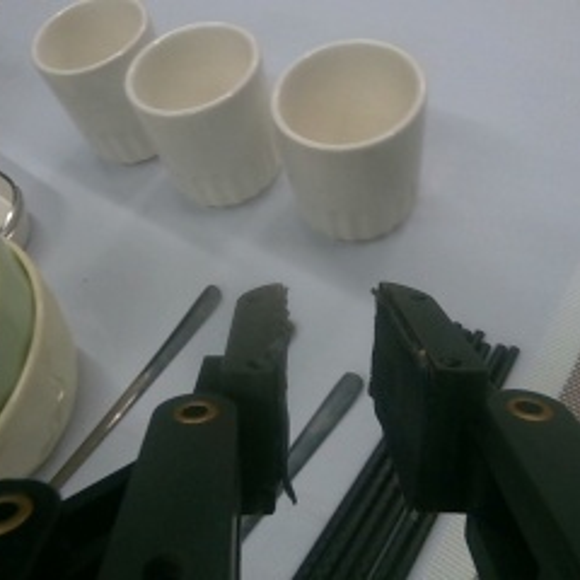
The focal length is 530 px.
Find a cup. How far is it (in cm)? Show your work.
Pixel: (349, 97)
Edge pixels: (348, 42), (348, 238)
Apparent size = 238 − 42 = 196 px
True size ≈ 8.4 cm
Distance = focal length × true size / apparent size = 530 × 8.4 / 196 = 22.7 cm
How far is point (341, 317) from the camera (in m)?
0.24
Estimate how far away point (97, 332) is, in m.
0.26
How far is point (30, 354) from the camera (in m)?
0.18
